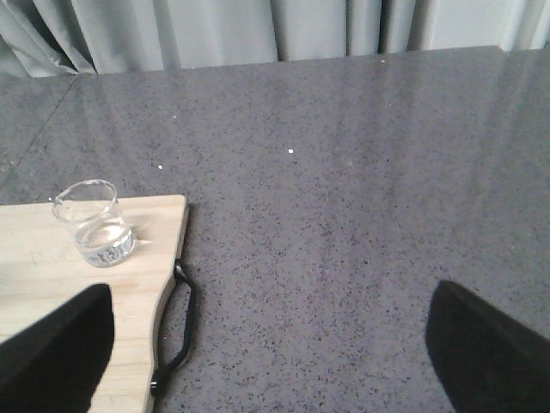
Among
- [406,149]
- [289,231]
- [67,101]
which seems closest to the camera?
[289,231]

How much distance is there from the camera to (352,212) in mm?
417

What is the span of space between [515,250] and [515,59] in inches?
15.61

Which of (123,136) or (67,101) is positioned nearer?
(123,136)

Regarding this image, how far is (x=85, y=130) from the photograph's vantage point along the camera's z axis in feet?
1.811

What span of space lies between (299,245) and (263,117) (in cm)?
22.9

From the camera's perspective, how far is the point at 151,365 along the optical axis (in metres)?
0.292

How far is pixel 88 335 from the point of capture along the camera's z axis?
0.327 ft

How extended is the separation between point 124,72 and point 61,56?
9.6 cm

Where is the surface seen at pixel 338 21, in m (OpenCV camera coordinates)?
(0.090, -0.265, 0.640)

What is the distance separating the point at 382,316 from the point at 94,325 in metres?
0.269

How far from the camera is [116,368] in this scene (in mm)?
291

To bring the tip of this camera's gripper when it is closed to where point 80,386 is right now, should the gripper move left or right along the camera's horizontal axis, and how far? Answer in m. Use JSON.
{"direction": "left", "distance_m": 0.046}

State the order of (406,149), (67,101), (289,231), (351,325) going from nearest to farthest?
(351,325) → (289,231) → (406,149) → (67,101)

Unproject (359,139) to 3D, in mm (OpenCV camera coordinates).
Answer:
(98, -70, 509)

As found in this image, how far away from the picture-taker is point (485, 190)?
1.414 feet

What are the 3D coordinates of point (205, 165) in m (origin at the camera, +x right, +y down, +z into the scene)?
(-0.084, -0.037, 0.485)

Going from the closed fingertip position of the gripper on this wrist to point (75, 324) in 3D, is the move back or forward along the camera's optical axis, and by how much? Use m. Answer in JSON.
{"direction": "back", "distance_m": 0.024}

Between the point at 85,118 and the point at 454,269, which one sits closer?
the point at 454,269

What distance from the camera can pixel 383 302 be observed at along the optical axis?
1.118 ft

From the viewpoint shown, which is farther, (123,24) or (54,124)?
(123,24)

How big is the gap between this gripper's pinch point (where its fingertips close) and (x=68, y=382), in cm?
5.3

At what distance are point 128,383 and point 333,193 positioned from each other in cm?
25.6

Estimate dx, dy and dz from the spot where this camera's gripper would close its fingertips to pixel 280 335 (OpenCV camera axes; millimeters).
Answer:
(1, 74, 205)

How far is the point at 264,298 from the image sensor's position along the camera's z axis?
34.8 cm

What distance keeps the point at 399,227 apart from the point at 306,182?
0.362 ft

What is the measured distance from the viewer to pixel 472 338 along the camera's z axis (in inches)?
3.80
